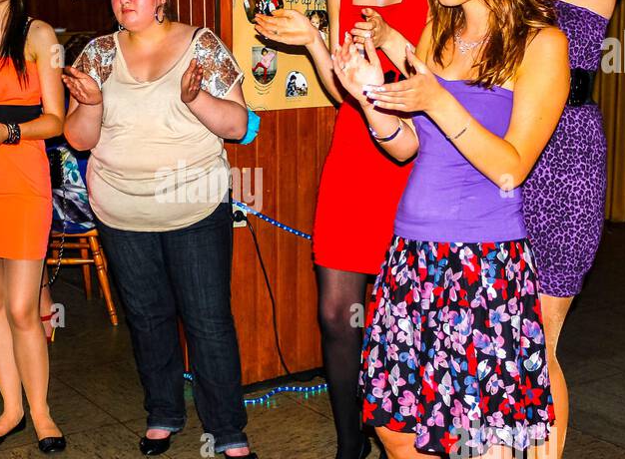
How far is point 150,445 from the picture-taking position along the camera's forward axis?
335 cm

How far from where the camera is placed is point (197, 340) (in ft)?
10.7

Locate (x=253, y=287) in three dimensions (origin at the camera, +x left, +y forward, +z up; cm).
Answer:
(24, 395, -23)

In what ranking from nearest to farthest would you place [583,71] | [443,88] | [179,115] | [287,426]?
[443,88] < [583,71] < [179,115] < [287,426]

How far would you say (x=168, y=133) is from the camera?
3.05m

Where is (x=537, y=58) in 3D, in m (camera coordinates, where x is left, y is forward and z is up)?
(-0.46, 2.10, 0.35)

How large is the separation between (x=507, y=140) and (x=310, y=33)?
0.49 meters

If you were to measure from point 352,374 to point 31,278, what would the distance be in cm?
117

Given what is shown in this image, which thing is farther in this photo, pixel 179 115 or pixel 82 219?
pixel 82 219

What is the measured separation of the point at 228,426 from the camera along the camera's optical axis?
327cm

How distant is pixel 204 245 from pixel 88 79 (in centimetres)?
65

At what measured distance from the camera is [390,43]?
2166 mm

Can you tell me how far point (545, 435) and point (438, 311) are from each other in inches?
15.0

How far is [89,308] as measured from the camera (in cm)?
520

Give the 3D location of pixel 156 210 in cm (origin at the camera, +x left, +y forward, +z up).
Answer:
(49, 309, 6)

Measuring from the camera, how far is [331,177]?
2.81 metres

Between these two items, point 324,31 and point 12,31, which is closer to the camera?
point 12,31

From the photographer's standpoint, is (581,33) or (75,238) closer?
(581,33)

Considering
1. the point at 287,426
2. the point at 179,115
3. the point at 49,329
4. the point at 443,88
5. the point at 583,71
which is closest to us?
the point at 443,88

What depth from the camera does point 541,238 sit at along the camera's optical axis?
253 cm

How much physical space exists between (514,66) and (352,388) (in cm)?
119

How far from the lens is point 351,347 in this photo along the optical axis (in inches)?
113

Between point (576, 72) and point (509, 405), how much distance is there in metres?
0.85
